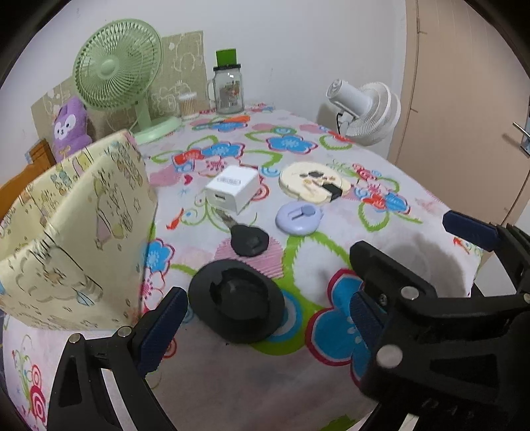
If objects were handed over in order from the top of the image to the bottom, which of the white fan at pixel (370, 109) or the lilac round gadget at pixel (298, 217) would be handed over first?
the white fan
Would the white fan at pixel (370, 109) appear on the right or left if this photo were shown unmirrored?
right
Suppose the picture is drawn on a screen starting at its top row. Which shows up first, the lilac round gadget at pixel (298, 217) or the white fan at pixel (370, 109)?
the white fan
